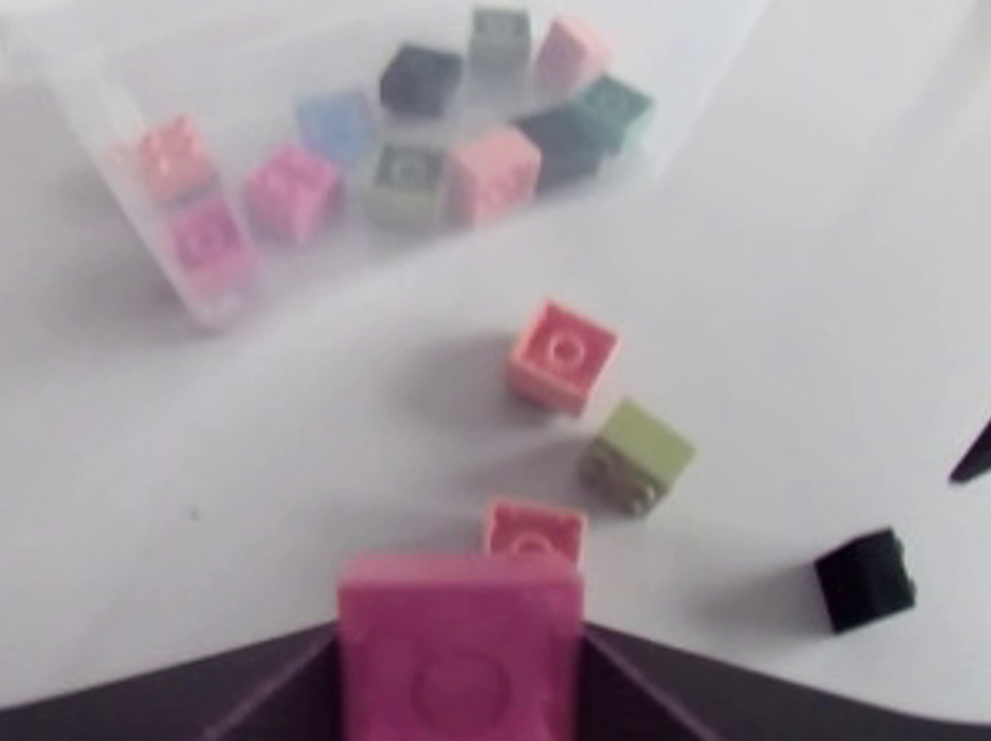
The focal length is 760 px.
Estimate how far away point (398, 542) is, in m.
0.26
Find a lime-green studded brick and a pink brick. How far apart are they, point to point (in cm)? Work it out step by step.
Lime-green studded brick: at (635, 462), depth: about 24.4 cm
Pink brick: at (562, 348), depth: about 27.7 cm
Offset across the image: about 4.5 cm
Depth offset = 27.7 - 24.4 = 3.3 cm
Total distance = sqrt(offset across the image^2 + depth offset^2) = sqrt(4.5^2 + 3.3^2) = 5.6 cm
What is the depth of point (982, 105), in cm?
40.9
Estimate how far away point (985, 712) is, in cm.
24.2
